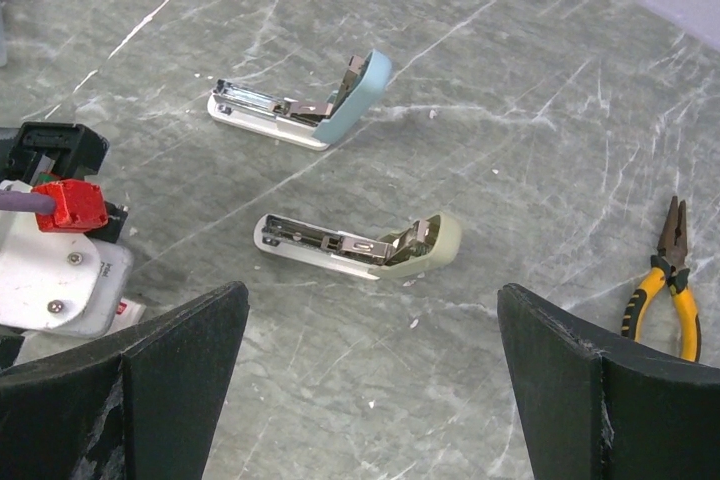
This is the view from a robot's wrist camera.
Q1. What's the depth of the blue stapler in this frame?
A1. Approximately 34.4 cm.

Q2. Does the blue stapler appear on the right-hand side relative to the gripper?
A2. nope

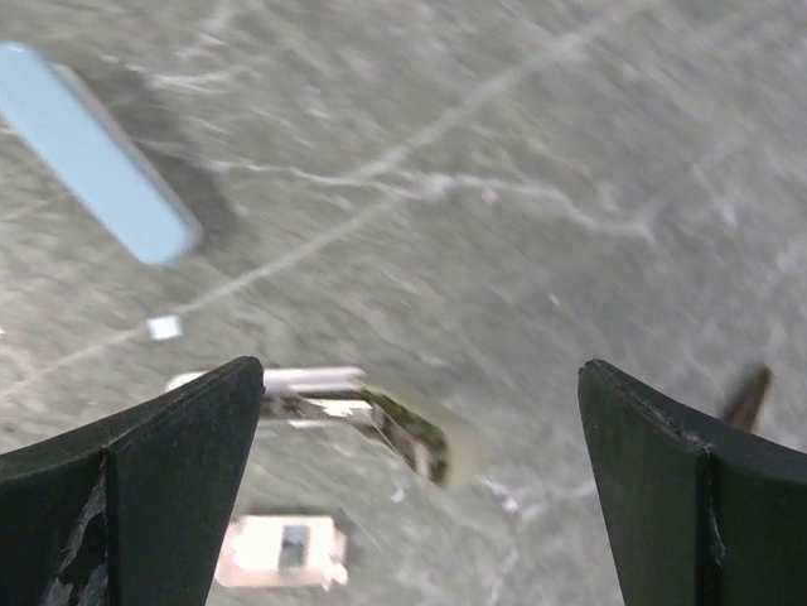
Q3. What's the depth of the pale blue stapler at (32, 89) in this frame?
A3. Approximately 21.8 cm.

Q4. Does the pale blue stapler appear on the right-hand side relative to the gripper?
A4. nope

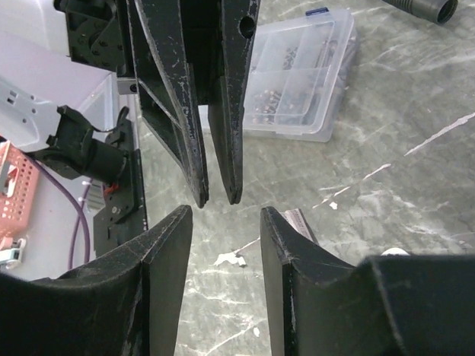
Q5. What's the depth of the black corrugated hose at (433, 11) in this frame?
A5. Approximately 29.5 cm.

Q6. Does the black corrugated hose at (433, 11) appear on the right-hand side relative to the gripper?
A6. yep

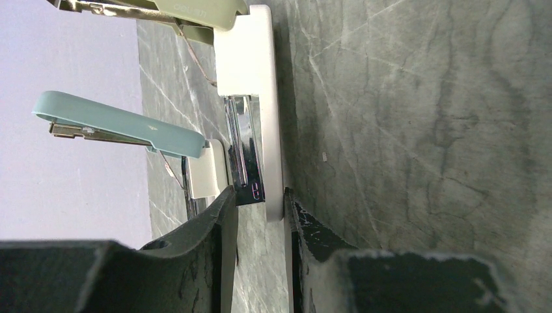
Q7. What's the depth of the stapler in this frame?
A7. Approximately 12.9 cm.

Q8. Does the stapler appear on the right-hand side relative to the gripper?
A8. nope

